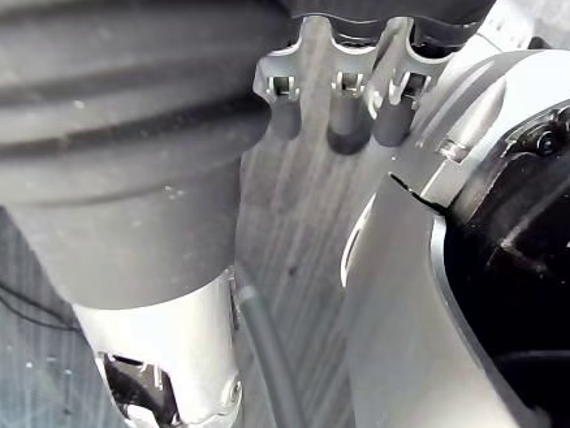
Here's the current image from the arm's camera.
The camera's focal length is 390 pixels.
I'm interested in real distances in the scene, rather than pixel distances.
**Question:** If I drew a straight line from pixel (217, 420) to pixel (251, 211), how long would it be?
**Answer:** 57.9 cm.

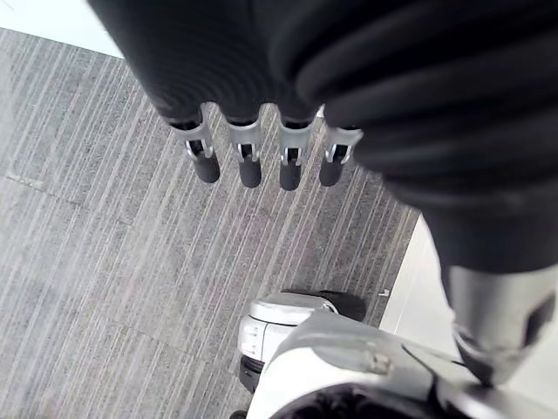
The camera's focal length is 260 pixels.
**Question:** If I drew a straight line from pixel (47, 19) to pixel (430, 333), how long would it be?
**Answer:** 109.5 cm.

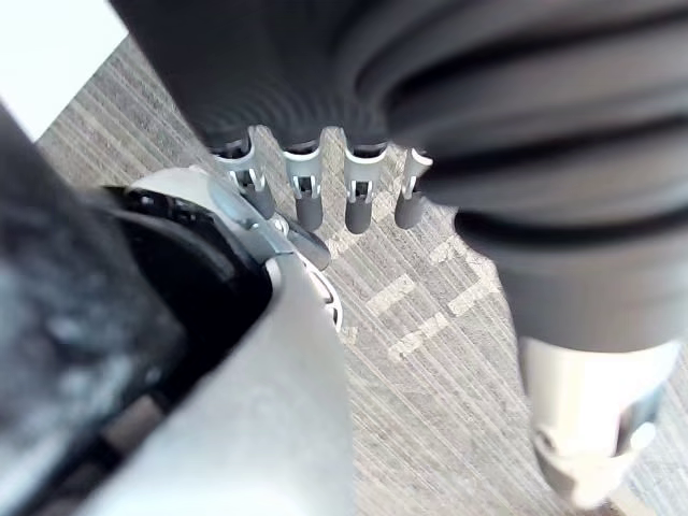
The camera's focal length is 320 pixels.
**Question:** If I drew a straight line from pixel (431, 157) to pixel (234, 418), how long would it be?
**Answer:** 7.3 cm.

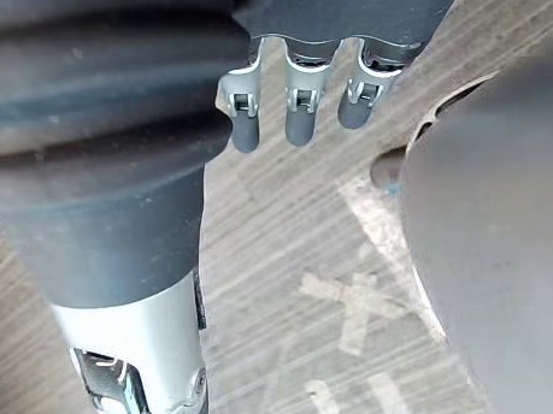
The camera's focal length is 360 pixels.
**Question:** If I drew a straight line from pixel (248, 380) to pixel (217, 125), how long would it be?
**Answer:** 74.1 cm.

